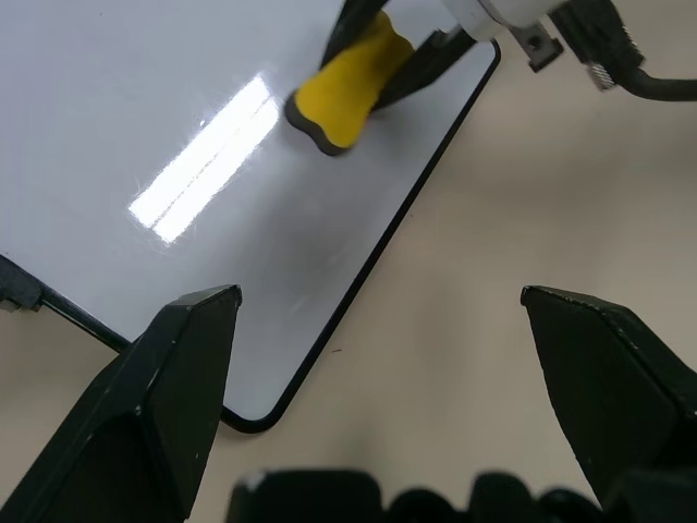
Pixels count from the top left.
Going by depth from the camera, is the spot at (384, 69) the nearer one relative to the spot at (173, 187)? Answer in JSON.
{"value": false}
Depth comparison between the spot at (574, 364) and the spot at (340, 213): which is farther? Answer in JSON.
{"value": "spot at (340, 213)"}
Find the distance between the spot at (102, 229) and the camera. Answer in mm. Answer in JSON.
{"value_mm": 147}
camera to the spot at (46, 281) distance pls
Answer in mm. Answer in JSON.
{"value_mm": 136}
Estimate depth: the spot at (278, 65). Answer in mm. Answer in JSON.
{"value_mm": 189}
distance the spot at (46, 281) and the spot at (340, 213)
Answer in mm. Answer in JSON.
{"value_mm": 112}
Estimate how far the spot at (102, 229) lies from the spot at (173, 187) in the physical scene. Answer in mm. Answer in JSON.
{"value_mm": 29}
